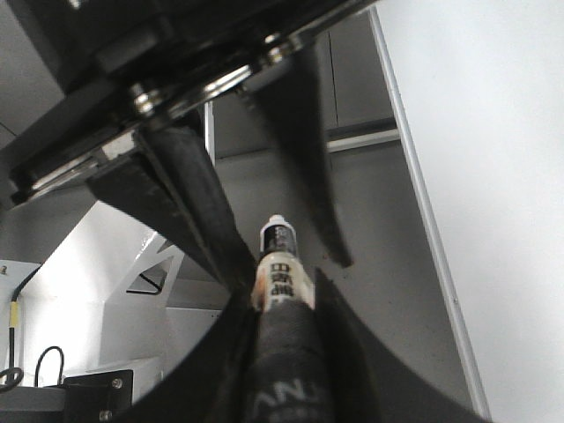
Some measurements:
### Next, the distance between the surface at 107,300 and the surface at 95,281. Report lengths in m. Round it.
Straight line: 0.03m.

### how far away is the surface at 318,200 from the surface at 341,249
Report lengths in m. Round it.
Best guess: 0.03m.

### which of the surface at 107,300 and the surface at 318,200 does the camera see from farther away
the surface at 107,300

### What's the straight distance from the surface at 306,67 over to the surface at 226,214, in m? Round it.
It's about 0.06m.

### Range to the surface at 306,67, in m? Round it.
It's about 0.13m away.

